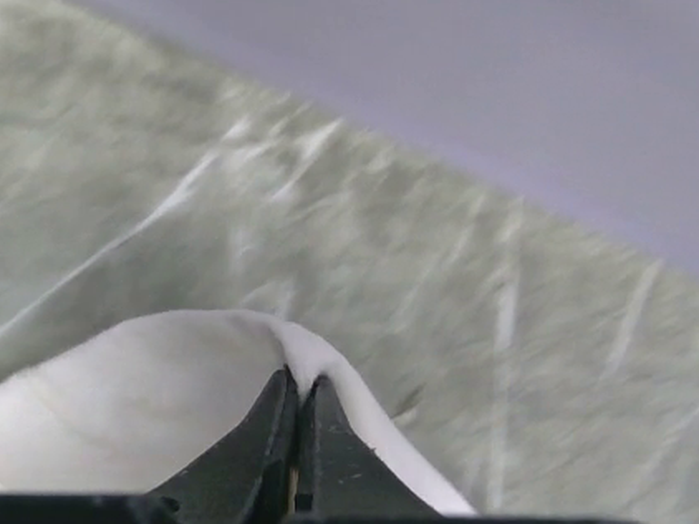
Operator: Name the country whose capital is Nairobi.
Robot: Kenya
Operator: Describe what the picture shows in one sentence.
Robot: Two dark gripper fingers hold a fold of white fabric above a mottled grey-green surface with pale streaks, with a plain lavender-grey area at the upper right.
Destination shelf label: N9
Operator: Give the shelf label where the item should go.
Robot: N9
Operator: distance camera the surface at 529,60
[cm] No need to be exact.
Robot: 26
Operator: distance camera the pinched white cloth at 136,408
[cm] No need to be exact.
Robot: 19
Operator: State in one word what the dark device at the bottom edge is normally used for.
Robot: Gripping
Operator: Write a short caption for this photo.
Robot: Dark gripper fingers pinch the edge of a white cloth over a grey-green surface.
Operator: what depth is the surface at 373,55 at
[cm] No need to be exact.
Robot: 23
